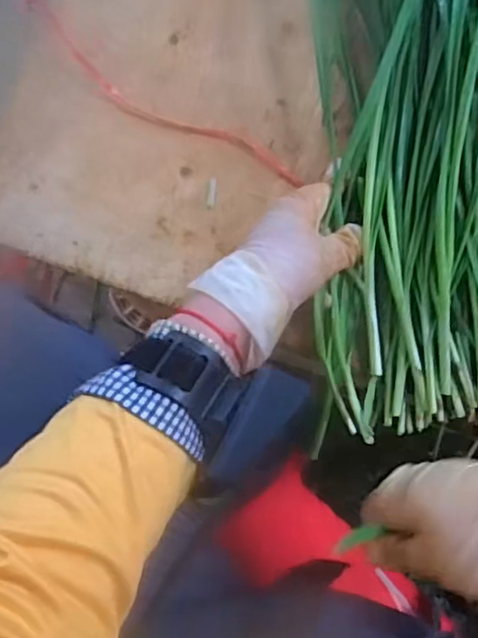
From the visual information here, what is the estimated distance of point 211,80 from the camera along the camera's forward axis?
0.48 metres

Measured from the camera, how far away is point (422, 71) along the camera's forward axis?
0.43 meters

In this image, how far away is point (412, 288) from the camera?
41.0 cm

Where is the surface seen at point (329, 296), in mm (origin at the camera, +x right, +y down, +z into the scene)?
(64, -14, 410)

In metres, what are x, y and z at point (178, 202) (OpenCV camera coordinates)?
(-0.041, -0.084, 0.466)

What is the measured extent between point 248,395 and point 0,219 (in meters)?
0.26

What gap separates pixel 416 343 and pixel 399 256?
0.06 metres

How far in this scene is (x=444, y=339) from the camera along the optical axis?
1.309 ft

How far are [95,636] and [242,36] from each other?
0.43 meters

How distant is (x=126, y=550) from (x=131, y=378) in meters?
0.09

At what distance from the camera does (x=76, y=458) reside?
28.6 cm

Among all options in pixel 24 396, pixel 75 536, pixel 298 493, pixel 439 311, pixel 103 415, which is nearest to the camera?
pixel 75 536

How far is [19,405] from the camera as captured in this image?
44.0 centimetres

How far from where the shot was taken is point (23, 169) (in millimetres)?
476

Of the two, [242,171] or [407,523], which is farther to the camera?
[242,171]

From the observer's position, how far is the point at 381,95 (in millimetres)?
424

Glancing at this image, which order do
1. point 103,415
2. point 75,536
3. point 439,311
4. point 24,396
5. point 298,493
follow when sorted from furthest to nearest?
1. point 298,493
2. point 24,396
3. point 439,311
4. point 103,415
5. point 75,536

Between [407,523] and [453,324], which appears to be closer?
[407,523]

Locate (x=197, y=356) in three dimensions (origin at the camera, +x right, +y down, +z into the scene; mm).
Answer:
(-20, 21, 320)

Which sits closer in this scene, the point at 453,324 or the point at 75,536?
the point at 75,536

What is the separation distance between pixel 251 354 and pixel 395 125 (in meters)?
0.20

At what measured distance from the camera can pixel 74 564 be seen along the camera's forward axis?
0.875ft

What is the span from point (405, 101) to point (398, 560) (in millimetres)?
312
